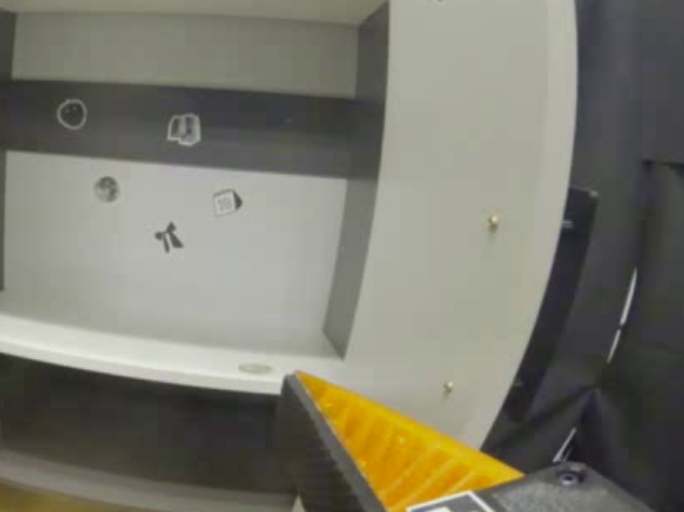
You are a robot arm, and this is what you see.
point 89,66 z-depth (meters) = 0.682
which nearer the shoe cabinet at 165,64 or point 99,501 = point 99,501
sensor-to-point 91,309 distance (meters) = 0.801
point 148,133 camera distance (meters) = 0.736
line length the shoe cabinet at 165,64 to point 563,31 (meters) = 0.650
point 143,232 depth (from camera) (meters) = 0.786
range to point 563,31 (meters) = 0.199
